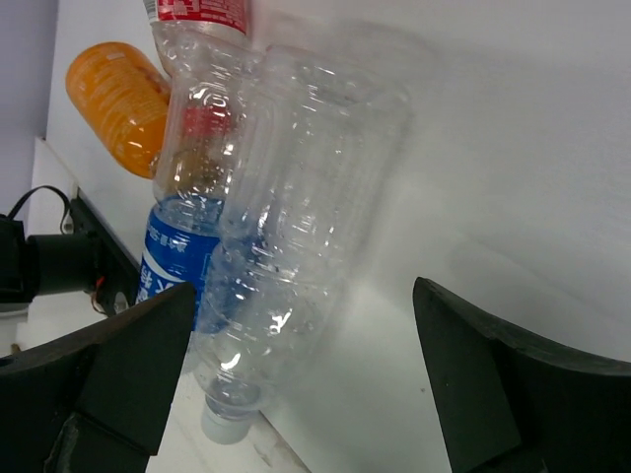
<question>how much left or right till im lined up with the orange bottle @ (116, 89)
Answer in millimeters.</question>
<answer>left 124 millimeters</answer>
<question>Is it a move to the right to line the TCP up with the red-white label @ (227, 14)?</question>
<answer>no</answer>
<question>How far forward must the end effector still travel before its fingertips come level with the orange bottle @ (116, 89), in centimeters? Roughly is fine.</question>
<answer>around 15 centimeters</answer>
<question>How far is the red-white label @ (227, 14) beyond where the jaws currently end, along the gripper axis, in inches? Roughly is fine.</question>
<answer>around 7 inches</answer>
